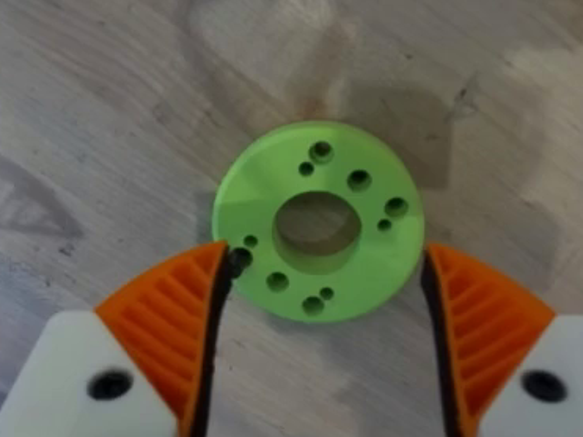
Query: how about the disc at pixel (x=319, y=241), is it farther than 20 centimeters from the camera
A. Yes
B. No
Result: A.
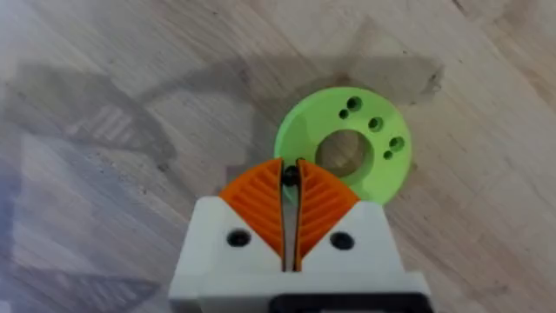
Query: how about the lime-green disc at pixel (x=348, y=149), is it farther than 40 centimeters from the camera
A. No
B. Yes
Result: A.
